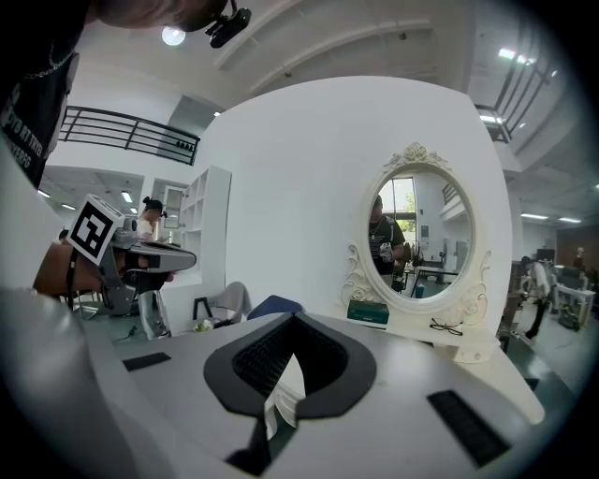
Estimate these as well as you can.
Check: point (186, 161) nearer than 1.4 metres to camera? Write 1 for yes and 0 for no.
0

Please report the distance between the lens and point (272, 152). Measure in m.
0.98 metres.

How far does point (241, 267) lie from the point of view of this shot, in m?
Around 1.14 metres.

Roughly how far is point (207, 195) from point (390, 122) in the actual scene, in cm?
It's about 146 centimetres.

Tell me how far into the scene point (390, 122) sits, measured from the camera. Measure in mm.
Maybe 521 millimetres.

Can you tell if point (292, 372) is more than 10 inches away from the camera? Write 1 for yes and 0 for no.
1

